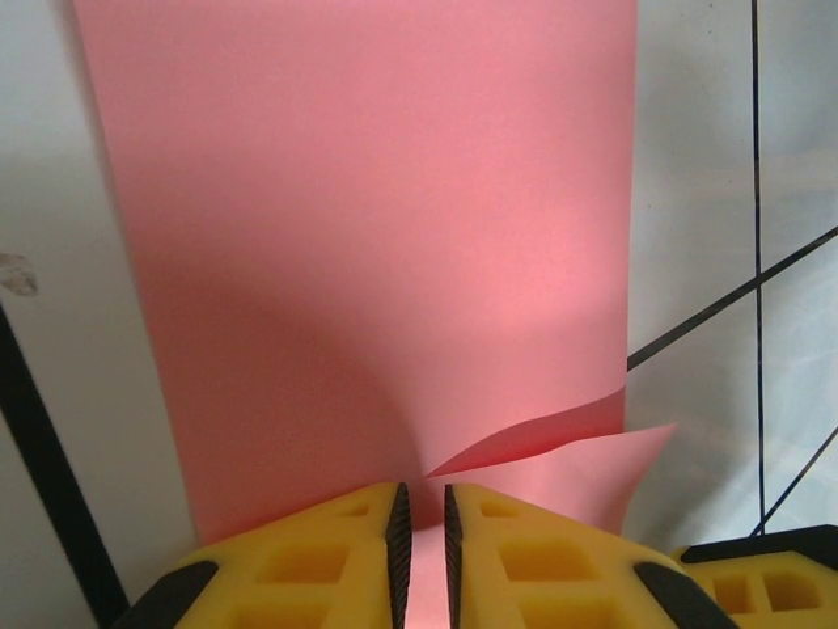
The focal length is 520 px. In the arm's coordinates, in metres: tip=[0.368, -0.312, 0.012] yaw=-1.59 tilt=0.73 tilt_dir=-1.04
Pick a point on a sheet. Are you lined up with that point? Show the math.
Sheet: at (367, 236)
Going straight down, the gripper lands at: (410, 497)
Gap right in the image ≈ -0.009 m
Gap up in the image ≈ 0.048 m
Image right, in the arm's axes = (cos(yaw), sin(yaw)) = (cos(-1.59), sin(-1.59)) = (-0.019, -1.000)
Image up, in the arm's axes = (-sin(yaw), cos(yaw)) = (1.000, -0.019)
Move = gap right × image right + gap up × image up = -0.009 × (-0.019, -1.000) + 0.048 × (1.000, -0.019) = (0.048, 0.008) m
New position = tip + move = (0.368, -0.312) + (0.048, 0.008) = (0.416, -0.304) m
Length of the move = √(0.048² + 0.008²) = 0.049 m
Lined up (within 0.02 m)? 0.049 ≥ 0.02, so no
